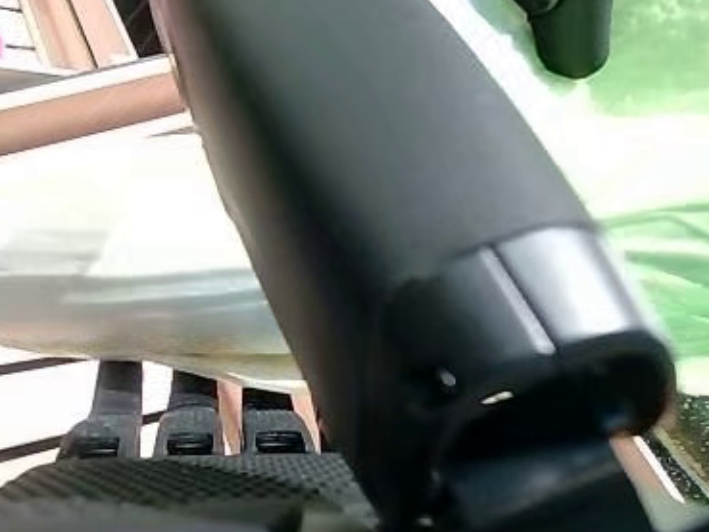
depth at the spot at pixel <594, 335> (inches) ... 2.1
depth to the spot at pixel <535, 498> (inches) ... 2.4
the spot at pixel <529, 494> depth (from camera) (inches) ... 2.4
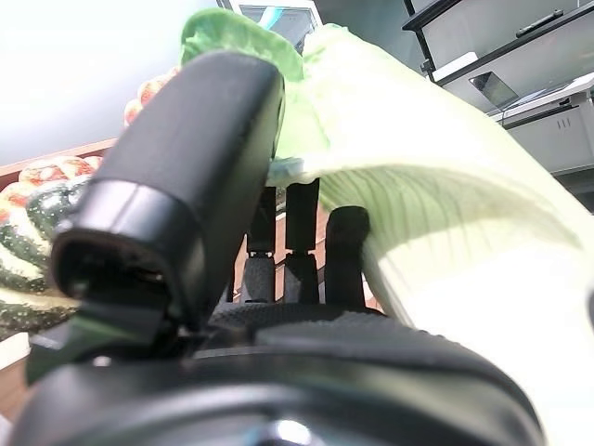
depth at the spot at pixel <463, 93> (inches) ... 60.8
depth to the spot at pixel <117, 334> (inches) ... 2.0
the spot at pixel <129, 343> depth (from camera) (inches) ... 2.0
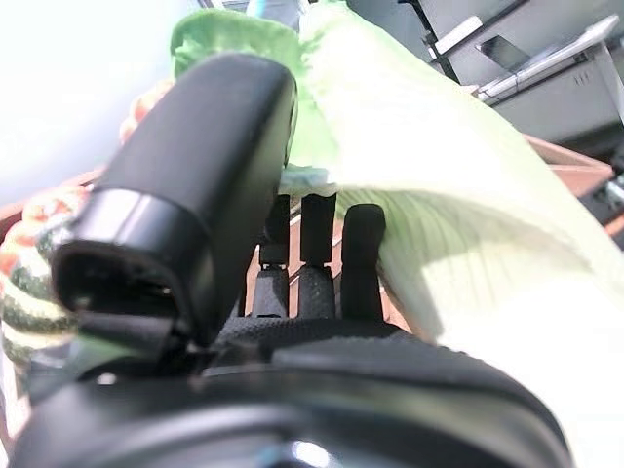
depth at the spot at pixel <416, 40> (inches) ... 65.6
